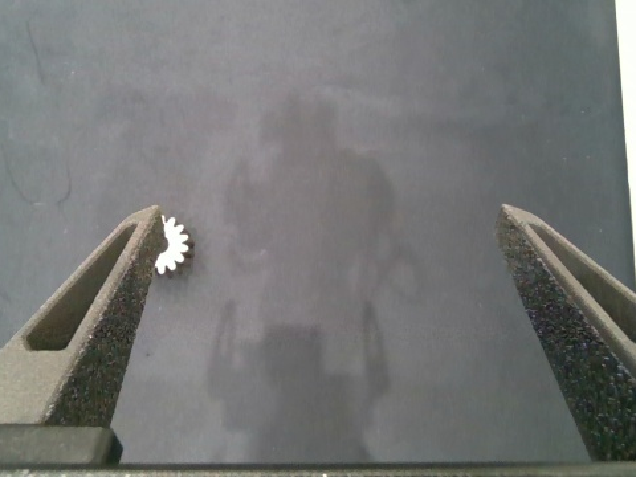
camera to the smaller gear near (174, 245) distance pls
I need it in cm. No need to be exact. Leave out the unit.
30
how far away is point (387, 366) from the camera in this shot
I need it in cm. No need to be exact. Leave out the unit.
33
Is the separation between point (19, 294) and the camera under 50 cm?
yep
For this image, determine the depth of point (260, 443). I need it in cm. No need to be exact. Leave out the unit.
31
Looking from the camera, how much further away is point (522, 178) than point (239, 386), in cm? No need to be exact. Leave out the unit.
5
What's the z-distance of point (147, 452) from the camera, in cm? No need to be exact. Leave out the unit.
30
